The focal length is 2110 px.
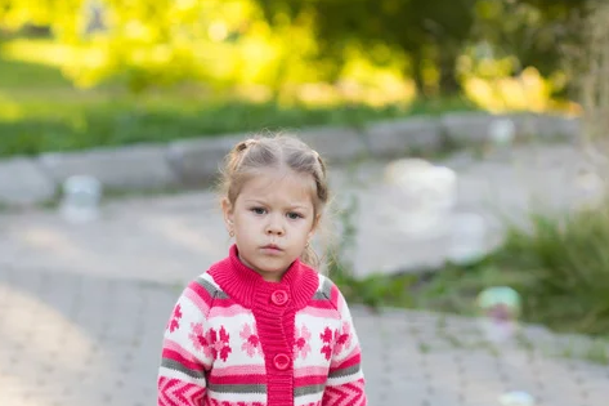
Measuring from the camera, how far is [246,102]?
66.0 feet

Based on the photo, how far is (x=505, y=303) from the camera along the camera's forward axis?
9.40 meters

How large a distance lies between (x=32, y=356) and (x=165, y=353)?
396 cm

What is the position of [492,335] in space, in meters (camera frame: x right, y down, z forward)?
(0.79, 0.55, 8.85)

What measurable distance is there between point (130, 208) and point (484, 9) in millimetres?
6122

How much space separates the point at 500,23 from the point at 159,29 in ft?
54.0

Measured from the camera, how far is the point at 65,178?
13959 mm

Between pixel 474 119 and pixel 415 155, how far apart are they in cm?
117

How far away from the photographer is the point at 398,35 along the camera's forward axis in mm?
24453

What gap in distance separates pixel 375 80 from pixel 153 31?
9.94ft

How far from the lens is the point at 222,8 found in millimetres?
27226

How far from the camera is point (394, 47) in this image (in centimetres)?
2484

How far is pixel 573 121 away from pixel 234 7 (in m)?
8.78

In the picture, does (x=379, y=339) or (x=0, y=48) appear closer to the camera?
(x=379, y=339)

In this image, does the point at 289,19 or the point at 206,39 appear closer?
the point at 289,19

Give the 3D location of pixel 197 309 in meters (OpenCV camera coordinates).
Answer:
(-0.22, 0.22, 4.26)

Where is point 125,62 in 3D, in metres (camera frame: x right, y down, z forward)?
(-2.46, -1.93, 29.01)

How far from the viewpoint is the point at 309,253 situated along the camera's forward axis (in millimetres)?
4791

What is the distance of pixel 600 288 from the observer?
30.3 ft

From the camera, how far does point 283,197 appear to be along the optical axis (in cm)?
426

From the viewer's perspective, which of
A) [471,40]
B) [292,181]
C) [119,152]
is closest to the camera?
[292,181]

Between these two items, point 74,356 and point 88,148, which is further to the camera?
point 88,148

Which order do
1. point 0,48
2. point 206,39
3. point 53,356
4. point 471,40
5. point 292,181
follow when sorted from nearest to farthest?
1. point 292,181
2. point 53,356
3. point 471,40
4. point 206,39
5. point 0,48
